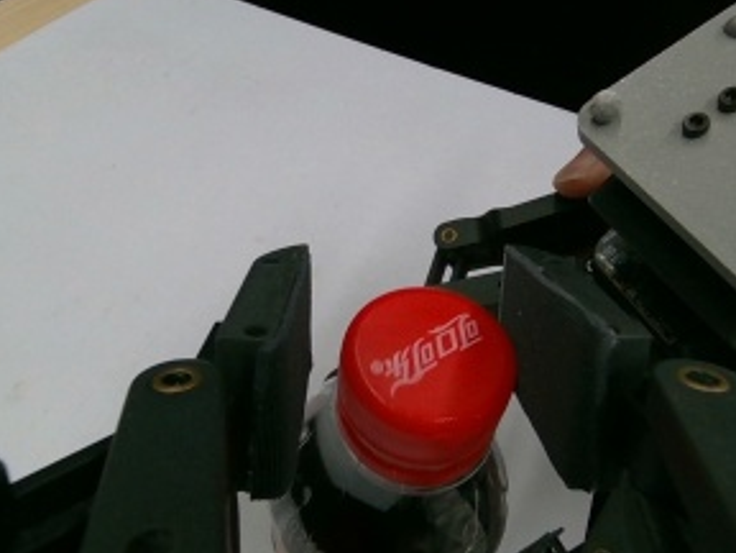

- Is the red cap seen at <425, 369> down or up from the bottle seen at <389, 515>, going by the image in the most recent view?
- up
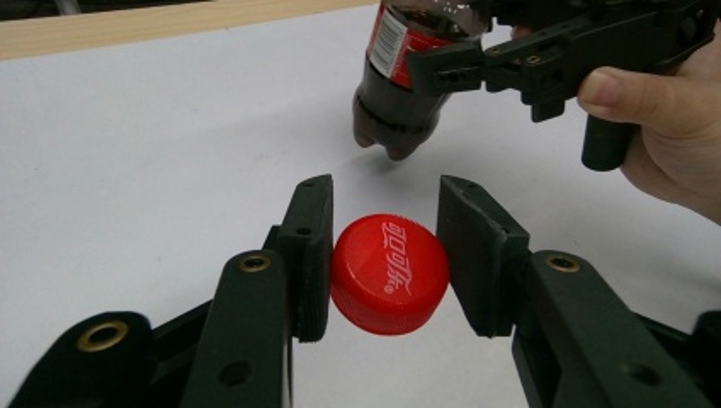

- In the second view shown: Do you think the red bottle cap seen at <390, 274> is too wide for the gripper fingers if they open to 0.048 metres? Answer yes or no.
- no
